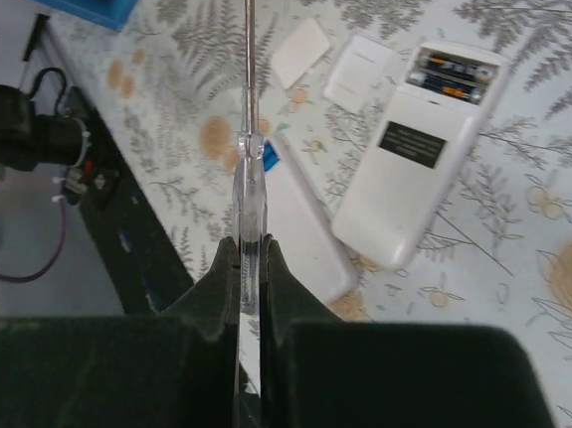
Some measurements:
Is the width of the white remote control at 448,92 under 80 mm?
Yes
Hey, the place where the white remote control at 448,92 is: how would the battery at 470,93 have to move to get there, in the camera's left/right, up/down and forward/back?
8 mm to the left; 2 mm up; 7 mm forward
